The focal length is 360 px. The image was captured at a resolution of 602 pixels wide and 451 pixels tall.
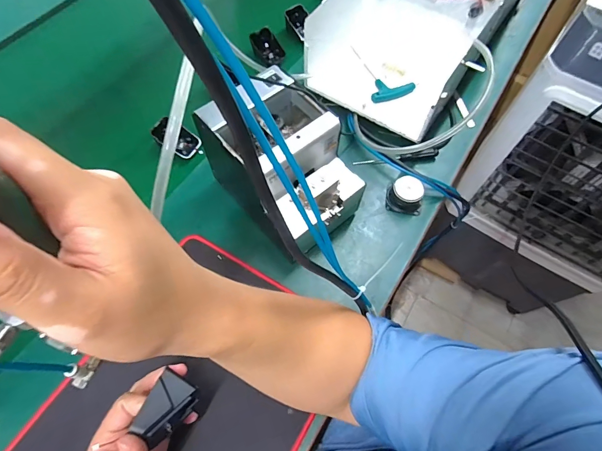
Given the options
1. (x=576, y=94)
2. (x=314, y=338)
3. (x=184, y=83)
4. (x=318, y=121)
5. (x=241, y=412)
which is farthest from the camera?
(x=576, y=94)

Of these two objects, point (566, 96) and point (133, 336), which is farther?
point (566, 96)

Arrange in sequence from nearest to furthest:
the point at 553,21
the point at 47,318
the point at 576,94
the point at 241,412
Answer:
the point at 47,318, the point at 241,412, the point at 576,94, the point at 553,21

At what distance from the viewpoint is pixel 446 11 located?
1.796ft

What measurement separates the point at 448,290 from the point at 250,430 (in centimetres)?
89.7

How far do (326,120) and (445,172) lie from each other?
245 mm

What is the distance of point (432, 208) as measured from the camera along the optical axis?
514mm

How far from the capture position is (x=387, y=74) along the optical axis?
609mm

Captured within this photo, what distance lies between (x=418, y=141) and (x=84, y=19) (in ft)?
2.25

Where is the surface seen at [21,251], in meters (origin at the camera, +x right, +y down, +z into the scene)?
(-0.095, 0.009, 0.120)

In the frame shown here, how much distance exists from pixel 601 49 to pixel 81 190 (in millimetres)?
668

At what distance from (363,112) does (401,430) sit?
0.44 meters

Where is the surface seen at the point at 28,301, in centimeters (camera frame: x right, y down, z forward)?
(-9.4, 2.6, 12.3)

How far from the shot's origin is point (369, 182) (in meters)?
0.56

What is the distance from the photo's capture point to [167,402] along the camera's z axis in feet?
1.08

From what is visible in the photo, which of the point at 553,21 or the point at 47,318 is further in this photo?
the point at 553,21

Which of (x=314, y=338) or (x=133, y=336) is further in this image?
(x=314, y=338)

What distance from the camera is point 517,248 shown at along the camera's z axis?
0.87m

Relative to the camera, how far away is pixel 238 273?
0.50 metres

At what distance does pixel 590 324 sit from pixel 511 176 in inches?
29.84

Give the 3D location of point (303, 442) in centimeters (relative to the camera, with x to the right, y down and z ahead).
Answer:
(0.3, 23.6, 38.6)

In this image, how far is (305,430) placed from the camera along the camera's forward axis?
389 millimetres

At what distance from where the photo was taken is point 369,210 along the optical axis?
519 millimetres
